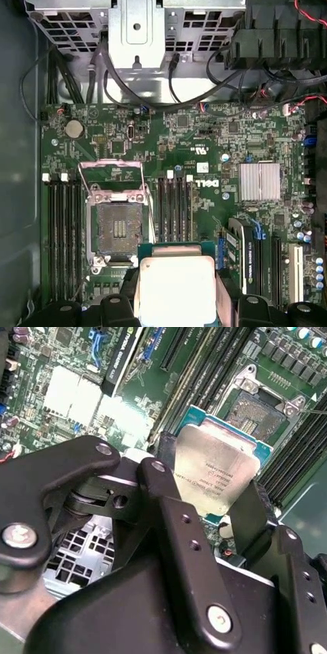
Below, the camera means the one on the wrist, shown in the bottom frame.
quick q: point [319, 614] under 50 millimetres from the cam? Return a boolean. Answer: False
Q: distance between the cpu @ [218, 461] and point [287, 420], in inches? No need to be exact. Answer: 7 inches
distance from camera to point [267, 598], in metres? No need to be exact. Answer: 0.08 metres
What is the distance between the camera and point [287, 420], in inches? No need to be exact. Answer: 11 inches
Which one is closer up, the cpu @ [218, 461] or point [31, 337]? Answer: The cpu @ [218, 461]
